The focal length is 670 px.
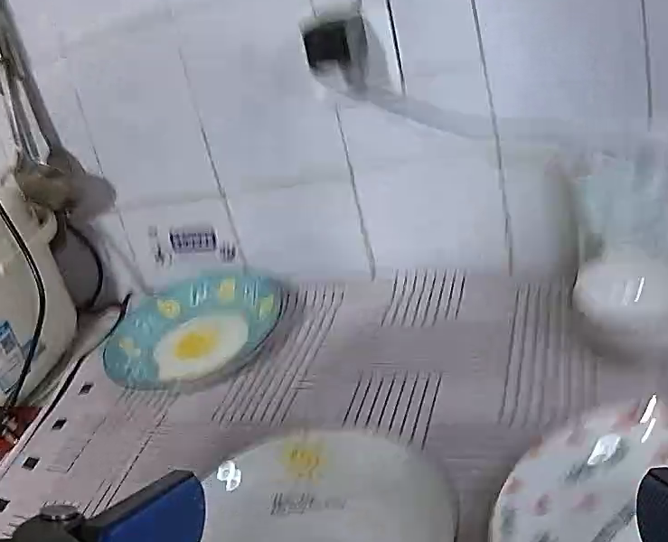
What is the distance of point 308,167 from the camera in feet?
2.217

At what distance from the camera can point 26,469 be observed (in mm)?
579

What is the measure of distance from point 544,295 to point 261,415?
285mm

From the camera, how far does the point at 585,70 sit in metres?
0.546

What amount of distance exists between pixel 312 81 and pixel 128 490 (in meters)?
0.404

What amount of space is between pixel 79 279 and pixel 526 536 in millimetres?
648

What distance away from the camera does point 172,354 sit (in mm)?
682

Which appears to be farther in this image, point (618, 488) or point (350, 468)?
point (350, 468)

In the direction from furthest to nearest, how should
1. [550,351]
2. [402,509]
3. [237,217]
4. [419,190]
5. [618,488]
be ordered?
[237,217] > [419,190] > [550,351] > [402,509] > [618,488]

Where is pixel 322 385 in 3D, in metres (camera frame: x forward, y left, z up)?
(0.583, 0.011, -0.100)

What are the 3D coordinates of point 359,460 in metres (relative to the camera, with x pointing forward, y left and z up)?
(0.474, -0.017, -0.137)

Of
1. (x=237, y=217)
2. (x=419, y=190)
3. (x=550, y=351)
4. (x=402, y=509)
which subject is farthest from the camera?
(x=237, y=217)

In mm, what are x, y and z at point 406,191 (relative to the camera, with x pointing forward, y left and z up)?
(661, -71, 80)

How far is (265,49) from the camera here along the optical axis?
621 millimetres

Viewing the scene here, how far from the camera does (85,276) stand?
0.820m

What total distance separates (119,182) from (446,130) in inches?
14.95

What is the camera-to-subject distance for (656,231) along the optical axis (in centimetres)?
54.6

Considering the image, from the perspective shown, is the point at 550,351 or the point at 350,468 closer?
the point at 350,468

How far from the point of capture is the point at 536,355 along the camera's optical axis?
1.775ft

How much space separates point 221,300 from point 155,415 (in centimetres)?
17.1

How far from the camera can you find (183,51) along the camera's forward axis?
0.645 metres

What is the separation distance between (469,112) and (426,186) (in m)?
0.089

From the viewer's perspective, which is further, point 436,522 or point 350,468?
point 350,468
